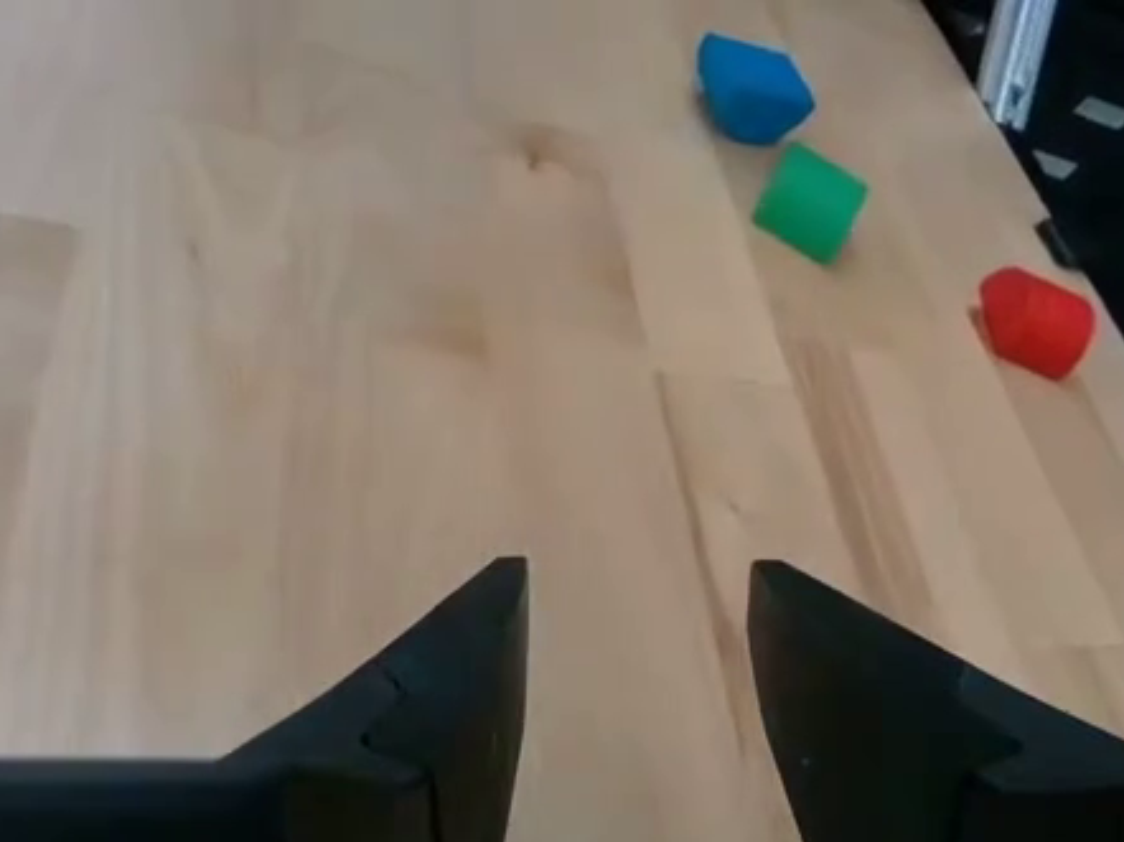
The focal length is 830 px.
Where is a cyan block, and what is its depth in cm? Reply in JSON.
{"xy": [756, 92], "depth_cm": 28.7}
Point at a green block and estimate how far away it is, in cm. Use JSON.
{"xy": [815, 199], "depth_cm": 27.3}
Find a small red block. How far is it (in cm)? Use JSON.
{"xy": [1041, 319], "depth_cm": 28.6}
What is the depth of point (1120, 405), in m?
0.31
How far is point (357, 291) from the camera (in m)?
0.20
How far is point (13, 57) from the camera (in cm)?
20.0
